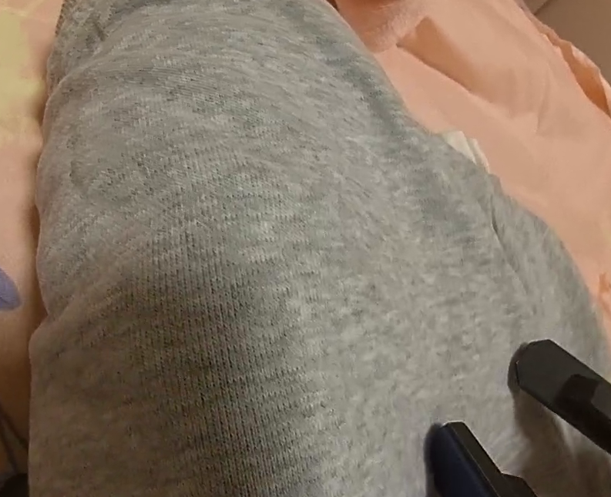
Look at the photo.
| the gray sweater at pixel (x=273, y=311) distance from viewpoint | 3.0 in |
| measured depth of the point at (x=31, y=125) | 5.3 in |
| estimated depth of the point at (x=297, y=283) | 3.1 in |
